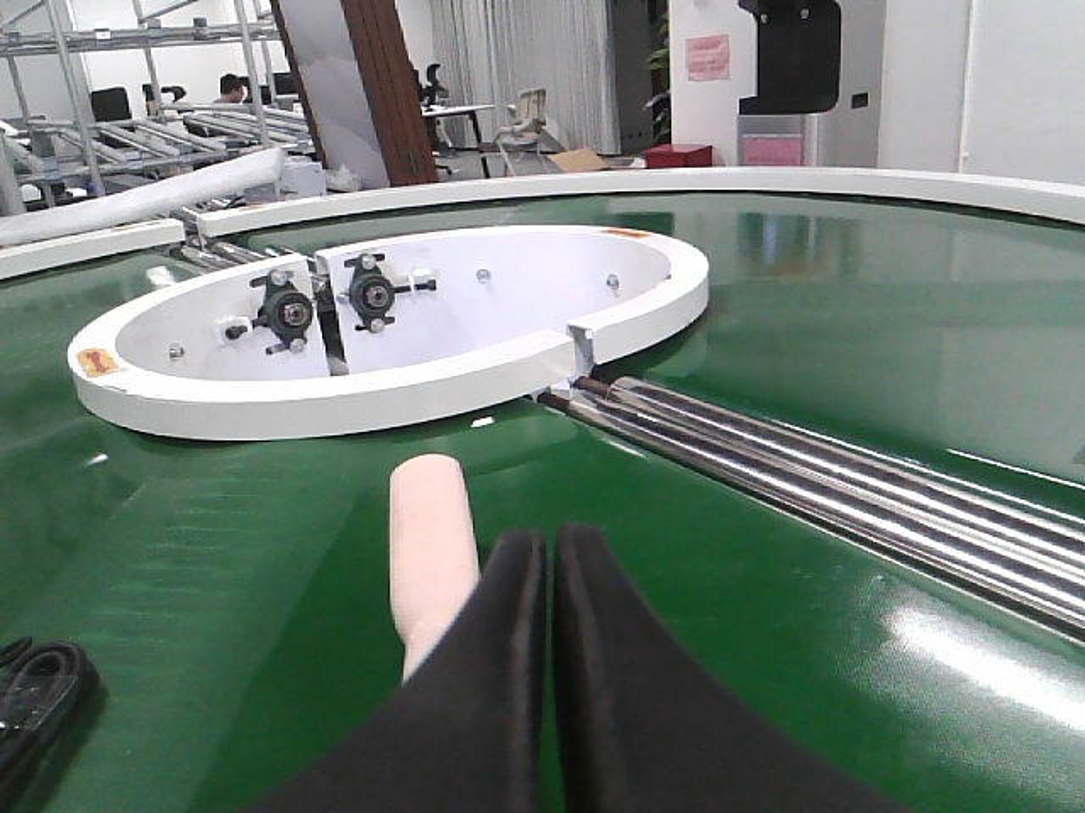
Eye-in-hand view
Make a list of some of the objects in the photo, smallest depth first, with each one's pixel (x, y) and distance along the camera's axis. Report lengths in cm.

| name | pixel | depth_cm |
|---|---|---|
| pale pink rounded stick | [434, 569] | 34.2 |
| black plastic part | [43, 686] | 36.1 |
| metal rod | [1050, 591] | 38.3 |
| black plastic part | [372, 295] | 111.3 |

